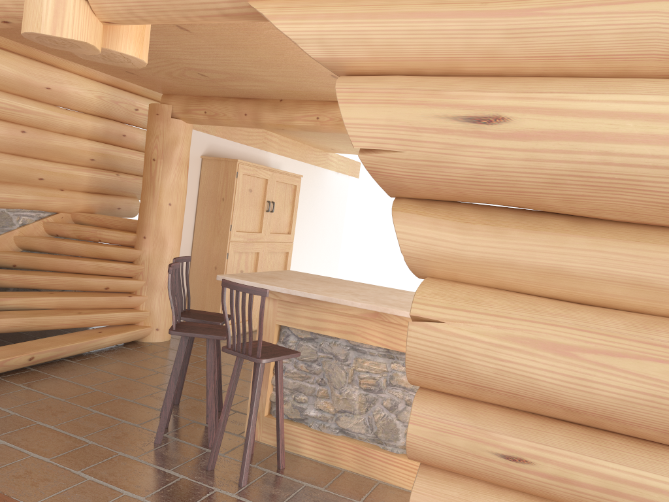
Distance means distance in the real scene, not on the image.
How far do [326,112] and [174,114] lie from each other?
6.73 feet

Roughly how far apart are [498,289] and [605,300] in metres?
0.40

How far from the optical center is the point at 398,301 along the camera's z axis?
14.3ft

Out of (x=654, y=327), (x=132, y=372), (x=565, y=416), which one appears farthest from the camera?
(x=132, y=372)

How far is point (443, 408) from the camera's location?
7.57 ft

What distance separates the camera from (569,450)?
2.09m

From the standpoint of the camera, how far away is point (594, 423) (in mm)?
2115

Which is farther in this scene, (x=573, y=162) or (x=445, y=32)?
(x=445, y=32)

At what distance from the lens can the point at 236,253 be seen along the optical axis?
312 inches

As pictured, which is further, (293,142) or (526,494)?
(293,142)

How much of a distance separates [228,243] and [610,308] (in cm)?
603

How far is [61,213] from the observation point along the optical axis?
24.5ft

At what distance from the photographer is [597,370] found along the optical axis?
6.58 ft

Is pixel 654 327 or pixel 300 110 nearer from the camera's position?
pixel 654 327

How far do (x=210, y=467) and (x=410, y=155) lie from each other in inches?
108

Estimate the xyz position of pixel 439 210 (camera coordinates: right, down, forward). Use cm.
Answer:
(43, -17, 240)

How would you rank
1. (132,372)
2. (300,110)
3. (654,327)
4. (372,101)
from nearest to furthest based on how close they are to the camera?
(654,327) → (372,101) → (132,372) → (300,110)

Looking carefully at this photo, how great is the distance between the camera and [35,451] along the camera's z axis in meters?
3.92

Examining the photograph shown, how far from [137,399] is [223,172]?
349 cm

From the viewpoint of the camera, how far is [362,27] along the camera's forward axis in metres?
2.43

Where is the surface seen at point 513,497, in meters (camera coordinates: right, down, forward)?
(0.68, 0.94, 2.21)

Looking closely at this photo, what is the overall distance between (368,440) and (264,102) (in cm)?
392

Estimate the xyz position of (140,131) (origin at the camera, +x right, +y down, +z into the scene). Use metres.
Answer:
(-2.81, -1.73, 8.41)
